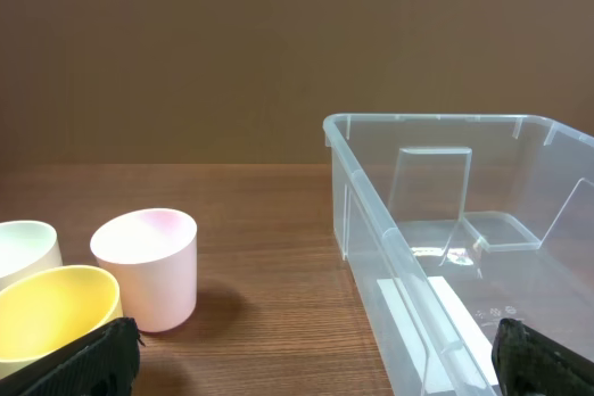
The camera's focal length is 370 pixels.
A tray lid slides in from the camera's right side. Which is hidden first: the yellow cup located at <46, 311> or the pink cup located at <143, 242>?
The pink cup.
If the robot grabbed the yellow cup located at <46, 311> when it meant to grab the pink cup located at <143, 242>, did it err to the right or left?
Left.
